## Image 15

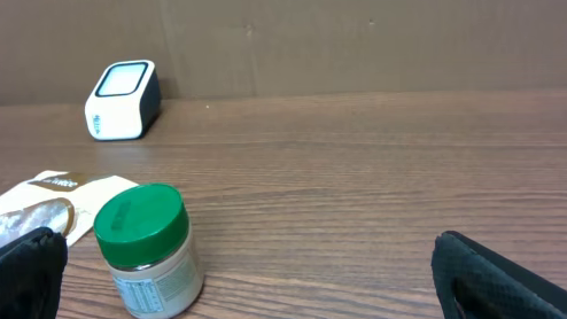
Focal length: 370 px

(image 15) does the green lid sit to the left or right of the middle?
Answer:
left
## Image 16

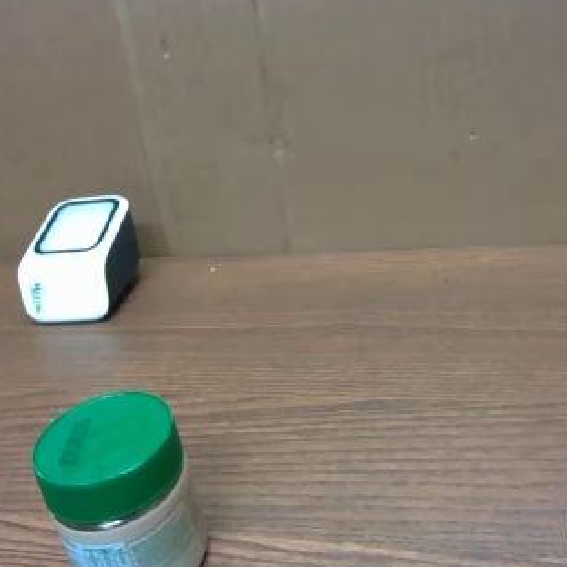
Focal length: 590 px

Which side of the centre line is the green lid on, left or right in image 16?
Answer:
left
